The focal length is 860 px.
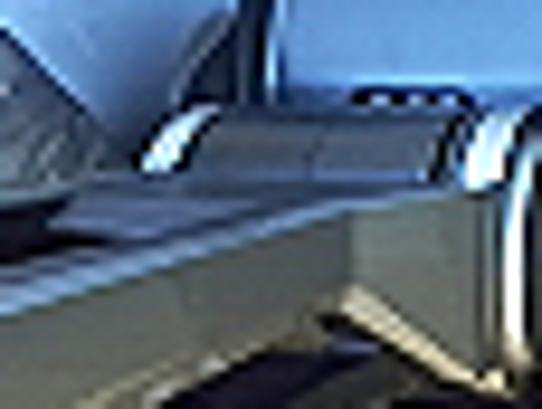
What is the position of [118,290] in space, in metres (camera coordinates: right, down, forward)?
(-0.029, 0.017, 0.188)

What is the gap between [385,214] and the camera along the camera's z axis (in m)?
0.285

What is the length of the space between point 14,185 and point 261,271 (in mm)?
179

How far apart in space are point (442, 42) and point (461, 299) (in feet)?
0.597

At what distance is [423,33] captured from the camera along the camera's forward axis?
1.512 ft

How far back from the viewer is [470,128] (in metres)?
0.349

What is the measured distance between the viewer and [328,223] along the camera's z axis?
25.7 cm

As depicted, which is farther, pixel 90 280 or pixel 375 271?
pixel 375 271

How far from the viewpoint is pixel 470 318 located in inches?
12.82

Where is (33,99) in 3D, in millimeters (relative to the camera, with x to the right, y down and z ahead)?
(-95, -44, 393)

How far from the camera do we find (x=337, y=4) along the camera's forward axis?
493 millimetres

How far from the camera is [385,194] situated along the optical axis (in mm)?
297

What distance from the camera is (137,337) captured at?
0.635ft

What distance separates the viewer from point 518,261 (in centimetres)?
33.5

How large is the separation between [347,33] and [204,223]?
0.898 ft

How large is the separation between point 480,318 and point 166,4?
30.2 centimetres

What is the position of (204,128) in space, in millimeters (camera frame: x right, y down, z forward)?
(-29, -36, 417)

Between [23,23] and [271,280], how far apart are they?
0.417 m

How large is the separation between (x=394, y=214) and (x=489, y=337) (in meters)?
0.084
